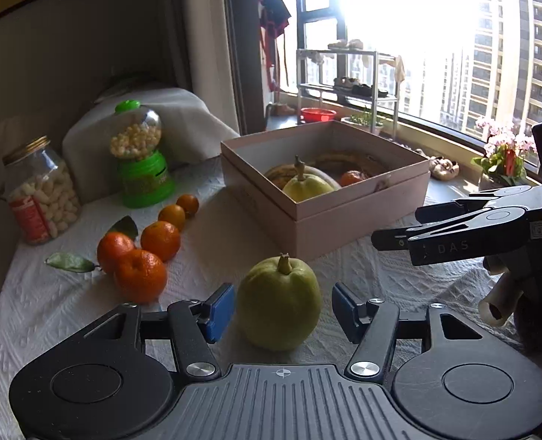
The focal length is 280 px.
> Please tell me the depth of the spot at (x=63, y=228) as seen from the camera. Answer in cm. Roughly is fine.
33 centimeters
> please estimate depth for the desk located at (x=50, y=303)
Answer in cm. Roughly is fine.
22 centimeters
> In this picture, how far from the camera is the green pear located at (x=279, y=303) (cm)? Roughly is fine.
14 centimeters
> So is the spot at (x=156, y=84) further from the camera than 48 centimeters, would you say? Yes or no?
Yes
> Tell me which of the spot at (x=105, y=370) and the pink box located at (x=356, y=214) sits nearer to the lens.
The spot at (x=105, y=370)
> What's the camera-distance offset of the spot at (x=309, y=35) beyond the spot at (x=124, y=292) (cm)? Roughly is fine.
240 centimeters
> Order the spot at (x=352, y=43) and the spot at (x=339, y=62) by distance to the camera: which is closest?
The spot at (x=352, y=43)
